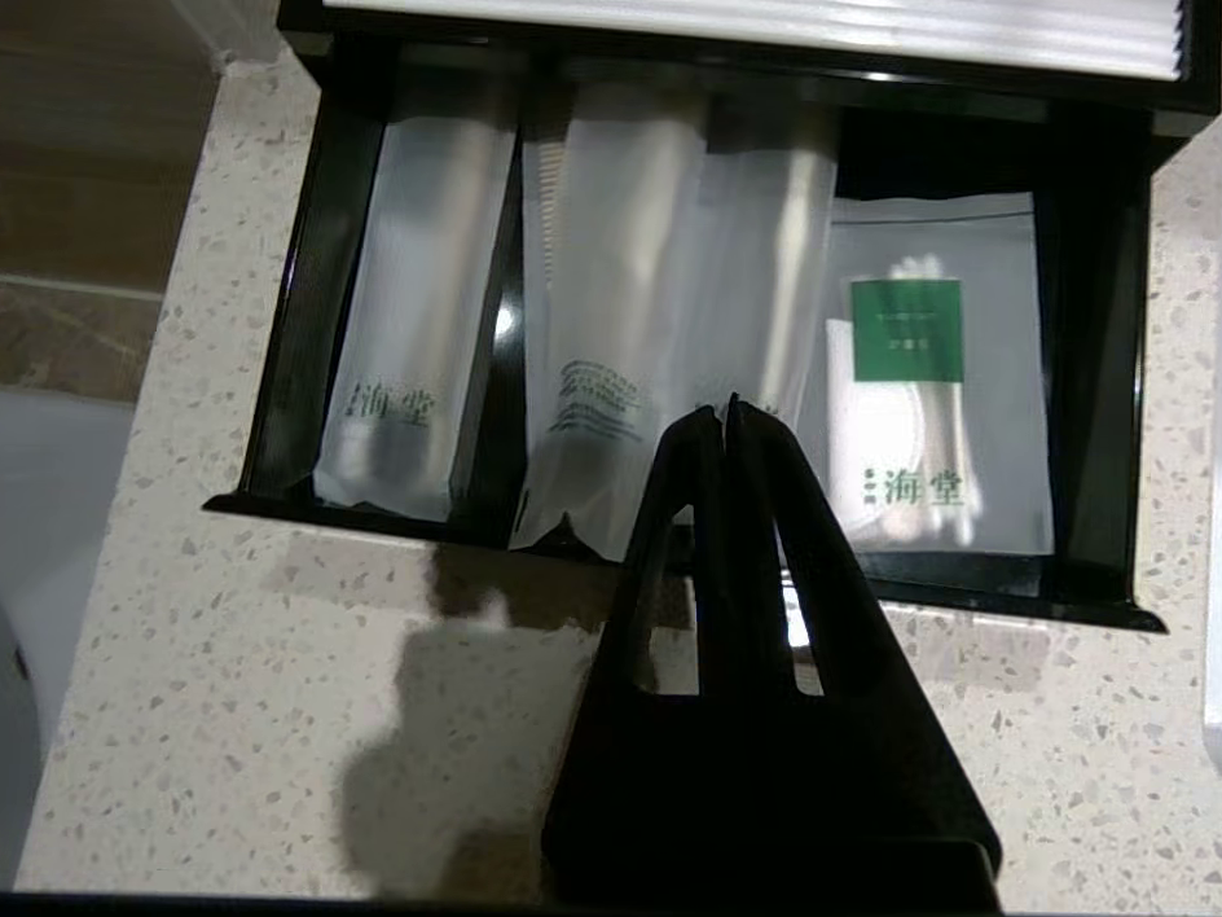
Prompt: Is a finger opening of 1cm wide enough for the green square?
Response: no

Prompt: Going from the green square at (x=904, y=308) to the drawer at (x=955, y=127), what are the camera-frame left/right, up/down and forward/back distances? (Unit: centimeters) Positive means left and down and forward.
Response: [-0.9, -4.2, -1.3]

